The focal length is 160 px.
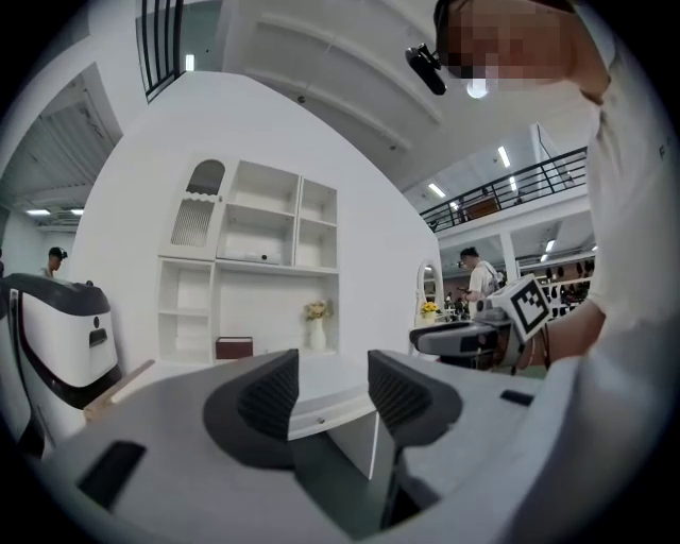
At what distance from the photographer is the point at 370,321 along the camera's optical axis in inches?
52.63

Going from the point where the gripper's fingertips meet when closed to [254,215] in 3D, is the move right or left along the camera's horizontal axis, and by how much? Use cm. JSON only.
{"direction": "left", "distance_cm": 50.9}

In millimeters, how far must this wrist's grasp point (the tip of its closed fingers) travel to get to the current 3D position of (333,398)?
559

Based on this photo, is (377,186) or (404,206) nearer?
(377,186)

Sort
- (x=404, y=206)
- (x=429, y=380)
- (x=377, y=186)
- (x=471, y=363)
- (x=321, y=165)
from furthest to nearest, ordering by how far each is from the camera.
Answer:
1. (x=404, y=206)
2. (x=377, y=186)
3. (x=321, y=165)
4. (x=471, y=363)
5. (x=429, y=380)

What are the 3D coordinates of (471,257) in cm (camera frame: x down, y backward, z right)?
(-16.8, -158.6, 155.6)

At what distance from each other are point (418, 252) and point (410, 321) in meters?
0.881

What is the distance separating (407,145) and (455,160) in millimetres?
1363

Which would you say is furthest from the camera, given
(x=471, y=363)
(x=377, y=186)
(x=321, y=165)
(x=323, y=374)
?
(x=377, y=186)

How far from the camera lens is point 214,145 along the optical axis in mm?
864

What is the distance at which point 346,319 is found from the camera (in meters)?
1.220

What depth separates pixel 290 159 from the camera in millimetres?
1196

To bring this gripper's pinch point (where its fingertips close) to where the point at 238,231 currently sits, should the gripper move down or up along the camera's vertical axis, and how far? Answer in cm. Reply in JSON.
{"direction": "up", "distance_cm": 31.8}

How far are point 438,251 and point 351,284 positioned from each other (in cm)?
185.1

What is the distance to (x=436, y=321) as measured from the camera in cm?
167.0

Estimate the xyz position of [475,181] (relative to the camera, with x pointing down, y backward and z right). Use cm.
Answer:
(-255.8, -335.7, 382.2)

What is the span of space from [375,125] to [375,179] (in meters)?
2.793

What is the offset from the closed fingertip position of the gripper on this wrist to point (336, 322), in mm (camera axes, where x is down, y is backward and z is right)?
(262, -860, -29)

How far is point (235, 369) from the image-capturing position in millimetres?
68

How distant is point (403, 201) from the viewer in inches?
77.65

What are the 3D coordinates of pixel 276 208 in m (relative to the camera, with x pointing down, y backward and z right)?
(-0.464, -1.090, -0.461)

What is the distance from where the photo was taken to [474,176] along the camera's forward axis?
10.946ft

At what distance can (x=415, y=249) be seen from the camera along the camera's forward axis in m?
1.916

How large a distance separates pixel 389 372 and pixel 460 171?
5.696 m

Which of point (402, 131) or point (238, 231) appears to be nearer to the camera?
point (238, 231)

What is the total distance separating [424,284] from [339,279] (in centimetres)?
146.6

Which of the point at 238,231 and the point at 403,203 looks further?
the point at 403,203
